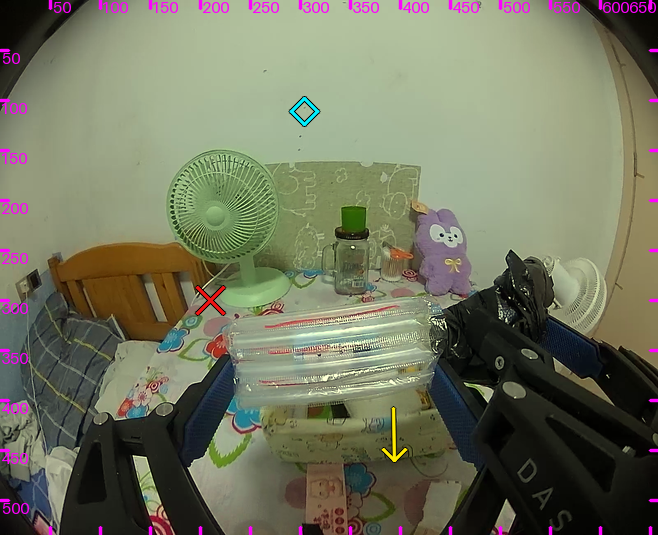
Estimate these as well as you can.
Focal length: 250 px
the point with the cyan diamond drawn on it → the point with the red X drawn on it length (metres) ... 0.50
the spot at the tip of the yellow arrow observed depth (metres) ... 0.23
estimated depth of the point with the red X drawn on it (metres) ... 0.54
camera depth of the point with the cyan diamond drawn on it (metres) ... 0.49
